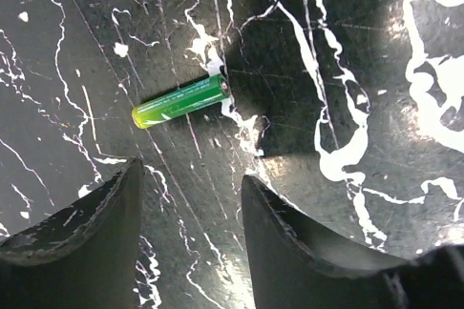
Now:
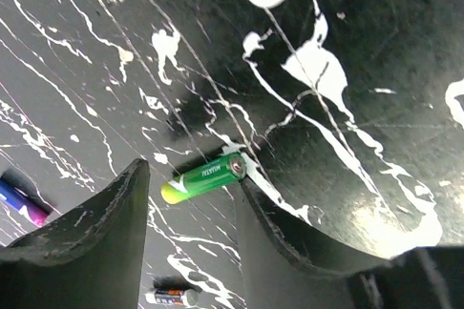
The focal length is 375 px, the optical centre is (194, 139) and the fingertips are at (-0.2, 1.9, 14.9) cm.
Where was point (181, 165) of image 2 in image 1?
[140, 59]
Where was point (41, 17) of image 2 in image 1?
out of view
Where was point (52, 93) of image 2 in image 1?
out of view
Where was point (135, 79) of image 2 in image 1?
out of view
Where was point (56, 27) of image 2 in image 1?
out of view
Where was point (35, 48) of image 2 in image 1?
out of view
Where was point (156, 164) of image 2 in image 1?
[112, 57]
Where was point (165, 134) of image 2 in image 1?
[137, 19]
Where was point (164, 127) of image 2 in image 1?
[139, 9]
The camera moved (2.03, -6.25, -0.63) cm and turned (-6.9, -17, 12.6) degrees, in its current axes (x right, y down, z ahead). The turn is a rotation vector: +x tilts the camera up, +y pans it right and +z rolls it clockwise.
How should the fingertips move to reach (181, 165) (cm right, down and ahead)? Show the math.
Same point in image 1: (140, 59)
Lens distortion: small
With the camera's turn undone = (140, 59) rotated by (6.9, 17, -12.6) degrees = (230, 13)
Parallax in y = 13 − 165 = -152 px
Pixels from centre = 13 − 139 = -126 px
Depth = (focal length × move down − pixels from centre × move ahead) / parallax = (375 × (-6.25) − (-126) × (-0.63)) / (-152) = (-2343.75 − 79.38) / (-152) = -2423.13 / (-152) = 15.9 cm
Right of the camera = (x − centre x) × depth / focal length = (181 − 194) × 15.9 / 375 = -0.6 cm
Down from the camera = (y − centre y) × depth / focal length = (165 − 139) × 15.9 / 375 = 1.1 cm
From the fingertips = (right, down, depth) − fingertips = (-0.6, 1.1, 15.9) − (-0.2, 1.9, 14.9) = (-0.4, -0.8, 1.0) cm
Between the fingers? maybe
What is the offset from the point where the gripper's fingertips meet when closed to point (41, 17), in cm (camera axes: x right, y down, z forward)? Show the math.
Same point in image 1: out of view, so can't triangulate
Estimated depth ≈ 13.8 cm
Right of the camera = (x − centre x) × depth / focal length = (41 − 194) × 13.8 / 375 = -5.6 cm
Down from the camera = (y − centre y) × depth / focal length = (17 − 139) × 13.8 / 375 = -4.5 cm
From the fingertips = (right, down, depth) − fingertips = (-5.6, -4.5, 13.8) − (-0.2, 1.9, 14.9) = (-5.4, -6.4, -1.1) cm
Between the fingers? no
